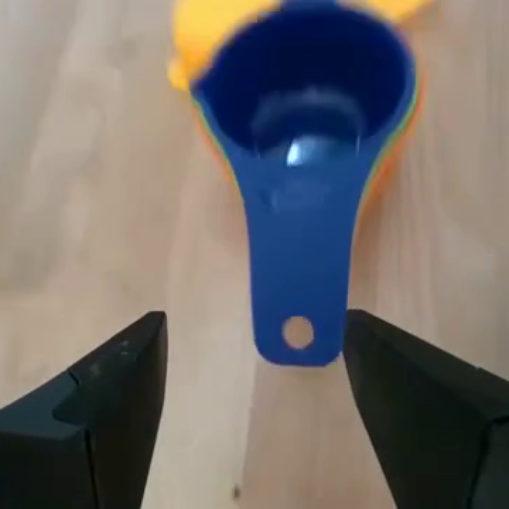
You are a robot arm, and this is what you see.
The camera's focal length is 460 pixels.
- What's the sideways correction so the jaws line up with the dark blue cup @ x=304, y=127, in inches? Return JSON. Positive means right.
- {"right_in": 1.2}
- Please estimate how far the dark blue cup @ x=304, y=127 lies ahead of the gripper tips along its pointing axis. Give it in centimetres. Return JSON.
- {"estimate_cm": 11.6}
